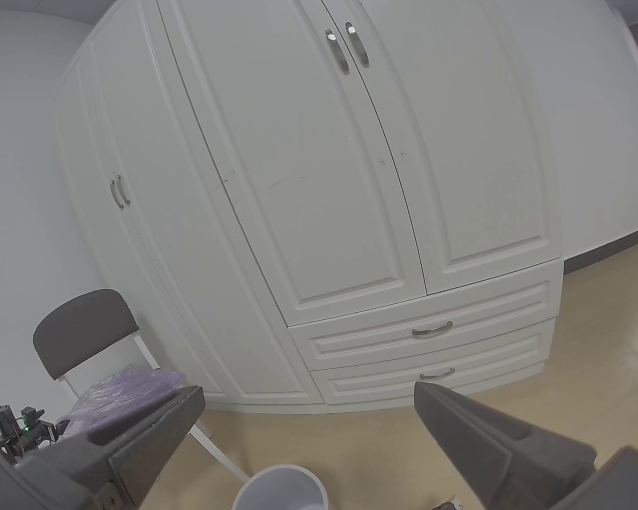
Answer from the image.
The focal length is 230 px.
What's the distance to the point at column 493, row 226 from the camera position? Somewhere near 0.465 m.
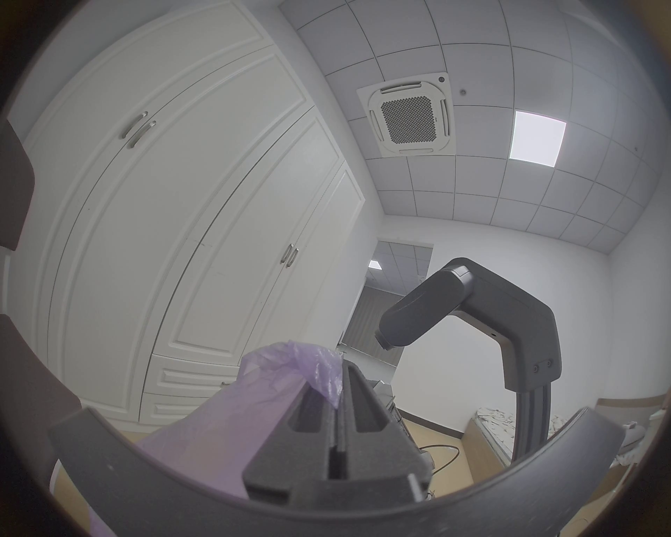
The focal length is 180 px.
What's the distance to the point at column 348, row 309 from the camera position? Somewhere near 2.686 m.
